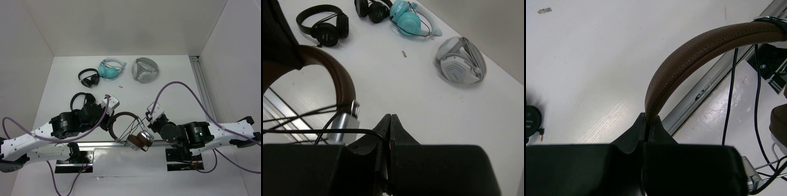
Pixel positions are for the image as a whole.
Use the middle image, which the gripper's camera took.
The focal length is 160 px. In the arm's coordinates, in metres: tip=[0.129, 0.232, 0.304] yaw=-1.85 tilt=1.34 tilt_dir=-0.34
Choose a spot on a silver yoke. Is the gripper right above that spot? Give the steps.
Silver yoke: pixel (344, 123)
Spot straight below the gripper: (367, 154)
Offset right in the image ≈ -0.043 m
Offset up in the image ≈ -0.002 m
Image right, in the arm's axes = (cos(yaw), sin(yaw)) = (cos(-1.85), sin(-1.85)) = (-0.276, -0.961)
Image up, in the arm's axes = (-sin(yaw), cos(yaw)) = (0.961, -0.276)
Move = offset right × image right + offset up × image up = -0.043 × (-0.276, -0.961) + (-0.002) × (0.961, -0.276) = (0.010, 0.042) m
New position = tip + move = (0.129, 0.232) + (0.010, 0.042) = (0.139, 0.274) m
Distance to move = √(0.010² + 0.042²) = 0.043 m
Lined up (within 0.02 m)? 0.043 ≥ 0.02, so no
